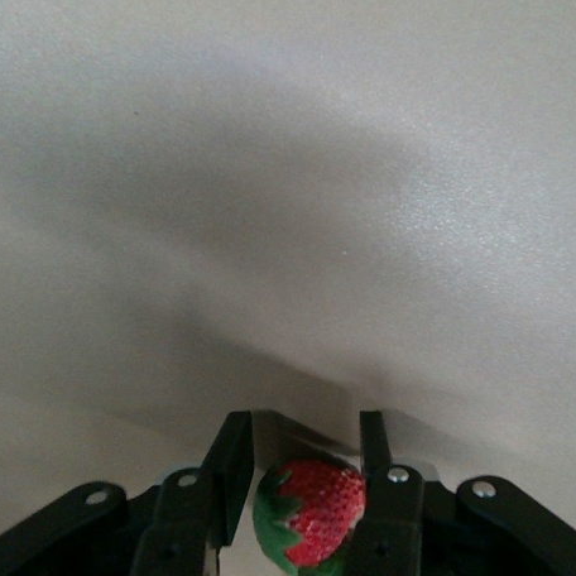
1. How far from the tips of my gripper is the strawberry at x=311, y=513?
About 0.026m straight-line.
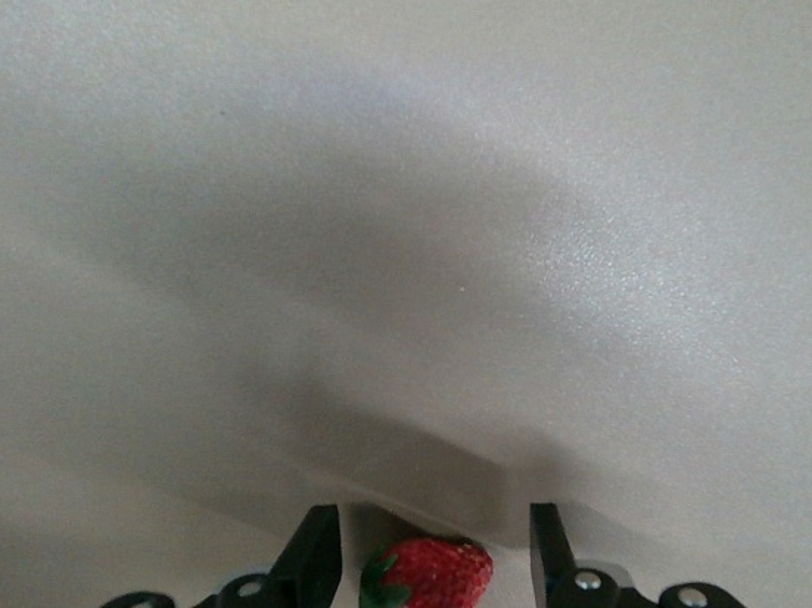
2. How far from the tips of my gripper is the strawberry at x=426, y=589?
About 0.015m straight-line.
